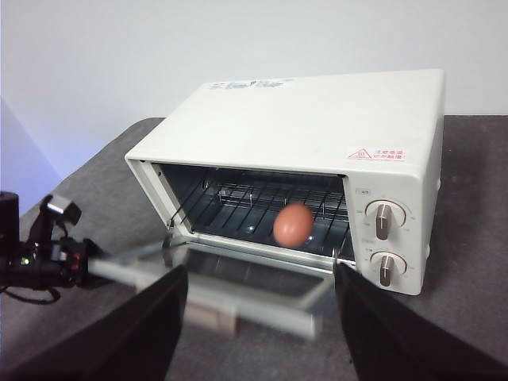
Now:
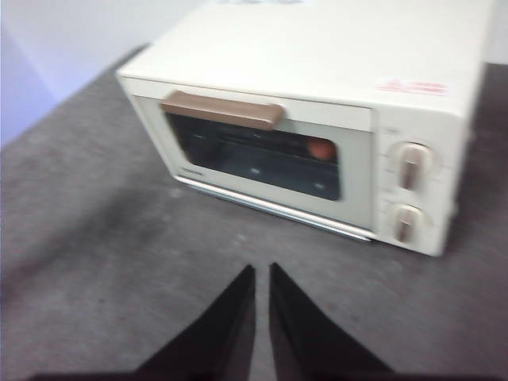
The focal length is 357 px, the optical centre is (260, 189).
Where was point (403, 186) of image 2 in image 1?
[380, 236]
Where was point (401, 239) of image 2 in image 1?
[384, 282]
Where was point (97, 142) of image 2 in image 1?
[100, 213]
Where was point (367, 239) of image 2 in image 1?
hidden
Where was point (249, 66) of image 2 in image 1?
[239, 143]
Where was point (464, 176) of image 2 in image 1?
[439, 219]
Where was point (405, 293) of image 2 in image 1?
hidden
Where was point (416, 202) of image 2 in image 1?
[392, 249]
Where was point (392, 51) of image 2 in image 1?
[357, 124]
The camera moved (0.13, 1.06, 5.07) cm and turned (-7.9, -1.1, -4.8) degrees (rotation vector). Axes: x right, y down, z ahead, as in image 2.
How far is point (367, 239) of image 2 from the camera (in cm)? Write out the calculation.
Match in image 1: hidden, so can't triangulate
Depth ≈ 41.3 cm
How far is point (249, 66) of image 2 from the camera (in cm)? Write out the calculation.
Match in image 1: (239, 143)
Lens distortion: small
Without the rotation = (239, 143) rotated by (7.9, 1.1, 4.8) degrees = (252, 90)
Disparity in y = 90 - 66 = 24 px
Pixels from centre = 90 - 189 = -99 px
Depth = (focal length * move down - pixels from centre * move ahead) / disparity = (357 * 1.06 - (-99) * 5.07) / 24 = (378.42 - (-501.93)) / 24 = 880.35 / 24 = 36.7 cm
